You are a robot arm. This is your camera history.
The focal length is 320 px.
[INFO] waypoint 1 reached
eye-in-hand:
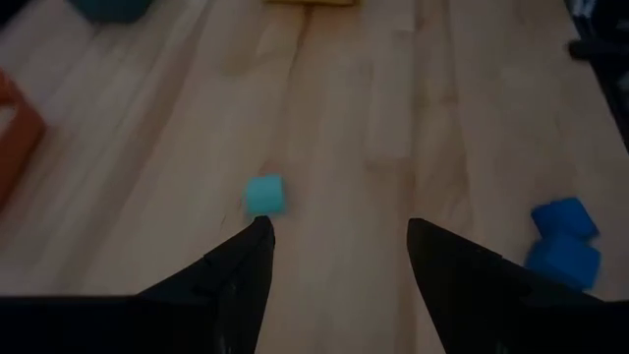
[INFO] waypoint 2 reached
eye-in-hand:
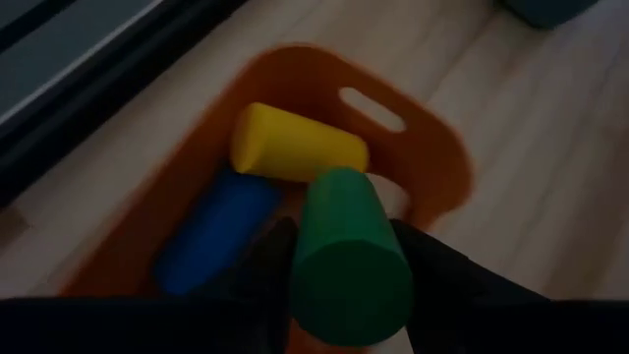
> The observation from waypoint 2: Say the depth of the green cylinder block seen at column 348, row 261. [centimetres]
Roughly 6.8 centimetres from the viewpoint.
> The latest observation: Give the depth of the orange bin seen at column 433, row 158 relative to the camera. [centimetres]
I'd estimate 13.6 centimetres.
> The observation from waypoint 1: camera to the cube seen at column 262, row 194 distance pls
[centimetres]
Its depth is about 25.8 centimetres.
